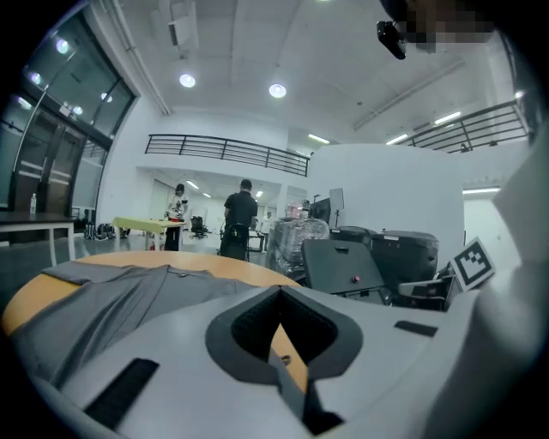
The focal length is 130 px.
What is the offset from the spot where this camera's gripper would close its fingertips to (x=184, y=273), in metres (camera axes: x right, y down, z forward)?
(-0.375, 0.157, 0.322)

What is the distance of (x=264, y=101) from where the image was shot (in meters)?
3.873

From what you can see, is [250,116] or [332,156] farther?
[250,116]

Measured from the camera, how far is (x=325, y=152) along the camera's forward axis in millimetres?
3468

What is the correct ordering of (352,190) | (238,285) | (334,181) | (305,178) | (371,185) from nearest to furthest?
(238,285), (371,185), (352,190), (334,181), (305,178)

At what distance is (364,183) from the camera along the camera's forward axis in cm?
209.0

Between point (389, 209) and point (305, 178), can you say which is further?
point (305, 178)

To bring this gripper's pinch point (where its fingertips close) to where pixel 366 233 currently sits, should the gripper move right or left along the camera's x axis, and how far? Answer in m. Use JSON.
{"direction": "right", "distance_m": 1.038}

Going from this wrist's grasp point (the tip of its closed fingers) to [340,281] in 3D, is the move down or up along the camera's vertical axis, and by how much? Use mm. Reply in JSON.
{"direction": "down", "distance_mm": 248}

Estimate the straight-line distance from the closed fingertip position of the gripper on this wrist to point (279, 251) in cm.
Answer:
116.7

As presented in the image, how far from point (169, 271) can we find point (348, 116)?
704.1 cm

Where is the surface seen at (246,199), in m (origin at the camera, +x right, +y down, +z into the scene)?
(-0.421, -0.303, 1.743)

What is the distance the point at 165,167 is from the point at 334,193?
16.496 ft

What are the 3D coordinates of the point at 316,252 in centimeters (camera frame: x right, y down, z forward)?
(21.3, 17.2, 68.4)

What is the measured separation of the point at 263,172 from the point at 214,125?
267.5 centimetres

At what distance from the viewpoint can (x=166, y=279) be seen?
1.161 ft

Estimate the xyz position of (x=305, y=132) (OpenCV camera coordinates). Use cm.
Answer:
(122.1, -380.2, 483.6)

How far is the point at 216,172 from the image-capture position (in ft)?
12.308

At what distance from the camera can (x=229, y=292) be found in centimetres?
37.5

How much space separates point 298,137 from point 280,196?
3249 millimetres

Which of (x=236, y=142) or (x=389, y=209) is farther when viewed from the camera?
(x=236, y=142)

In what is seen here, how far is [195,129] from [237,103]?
5.974ft

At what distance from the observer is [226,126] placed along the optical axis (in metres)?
3.943

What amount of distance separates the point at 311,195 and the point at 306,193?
78.9 centimetres

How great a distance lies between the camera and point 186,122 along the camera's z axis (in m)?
3.539

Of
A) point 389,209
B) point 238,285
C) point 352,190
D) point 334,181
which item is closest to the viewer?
point 238,285

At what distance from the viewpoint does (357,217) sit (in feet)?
7.223
